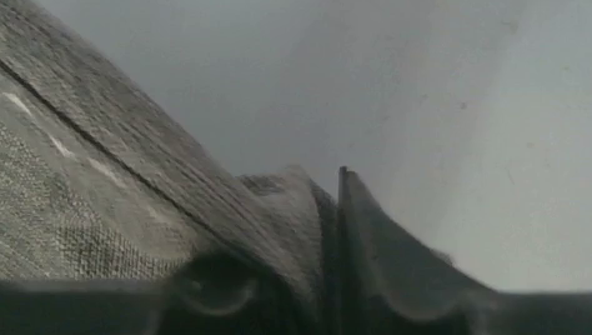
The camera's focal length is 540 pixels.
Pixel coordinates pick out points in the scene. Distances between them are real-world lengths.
direct distance the point at column 424, row 35–the point at column 517, row 218 = 146 millimetres
measured depth of the point at column 256, row 46 = 405 millimetres
the point at column 244, row 108 distance from lens = 401 millimetres
the point at column 517, row 218 compared to the point at column 365, row 215, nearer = the point at column 365, row 215
the point at column 385, row 43 ↔ the point at column 244, row 108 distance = 116 millimetres
the point at column 424, row 35 depth estimate = 389 millimetres
